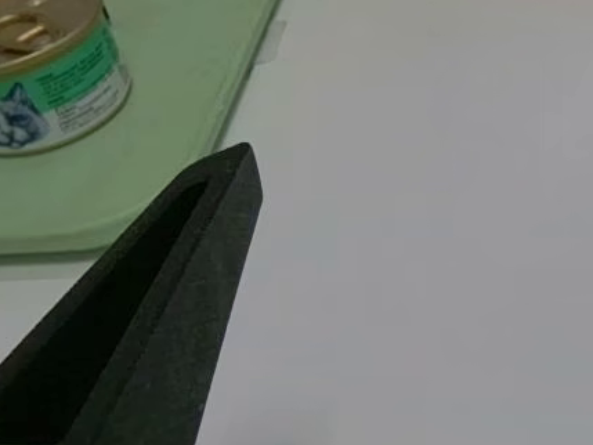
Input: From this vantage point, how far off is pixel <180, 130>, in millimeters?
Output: Pixel <180, 130> lies at roughly 332 mm from the camera.
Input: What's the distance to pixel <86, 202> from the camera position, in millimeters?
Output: Pixel <86, 202> lies at roughly 313 mm from the camera.
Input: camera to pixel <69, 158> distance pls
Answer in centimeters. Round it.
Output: From the lens, pixel <69, 158> is about 33 cm away.
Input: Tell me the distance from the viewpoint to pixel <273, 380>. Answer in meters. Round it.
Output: Relative to the camera, pixel <273, 380> sits at a depth of 0.24 m.
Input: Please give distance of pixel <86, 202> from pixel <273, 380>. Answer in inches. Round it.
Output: The Euclidean distance from pixel <86, 202> to pixel <273, 380> measures 4 in.
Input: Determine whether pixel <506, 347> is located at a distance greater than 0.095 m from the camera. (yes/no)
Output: Yes
